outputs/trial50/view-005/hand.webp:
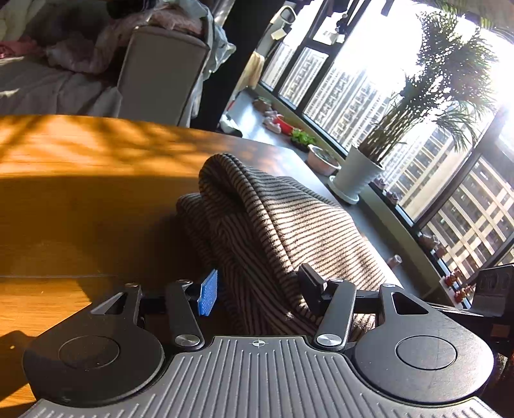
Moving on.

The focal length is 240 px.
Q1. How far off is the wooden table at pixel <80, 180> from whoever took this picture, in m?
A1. Looks like 0.194 m.

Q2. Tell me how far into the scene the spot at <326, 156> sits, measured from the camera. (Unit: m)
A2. Roughly 2.186 m from the viewpoint.

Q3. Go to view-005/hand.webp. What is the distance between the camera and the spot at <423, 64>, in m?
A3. It's 1.250 m away.

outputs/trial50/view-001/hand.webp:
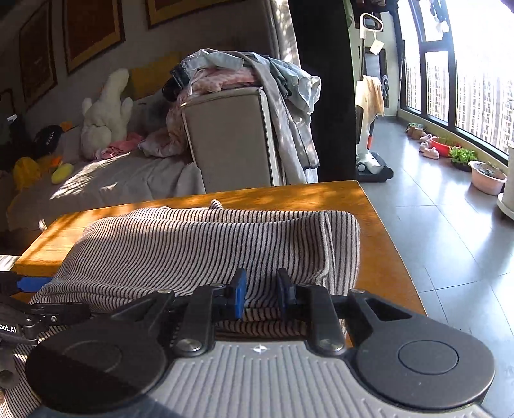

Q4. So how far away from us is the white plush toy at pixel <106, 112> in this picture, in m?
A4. Maybe 1.130 m.

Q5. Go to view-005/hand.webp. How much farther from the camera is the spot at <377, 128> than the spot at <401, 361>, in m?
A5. Approximately 1.569 m.

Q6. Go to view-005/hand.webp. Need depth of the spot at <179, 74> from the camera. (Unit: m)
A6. 0.604 m, roughly.

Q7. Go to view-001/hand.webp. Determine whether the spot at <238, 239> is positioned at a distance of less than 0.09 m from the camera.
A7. No

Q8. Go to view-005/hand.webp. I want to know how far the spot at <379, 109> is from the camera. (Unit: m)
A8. Close to 1.976 m.

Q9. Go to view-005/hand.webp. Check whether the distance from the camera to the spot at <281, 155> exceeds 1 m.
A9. No

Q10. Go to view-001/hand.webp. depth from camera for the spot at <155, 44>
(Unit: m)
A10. Depth: 1.157 m.

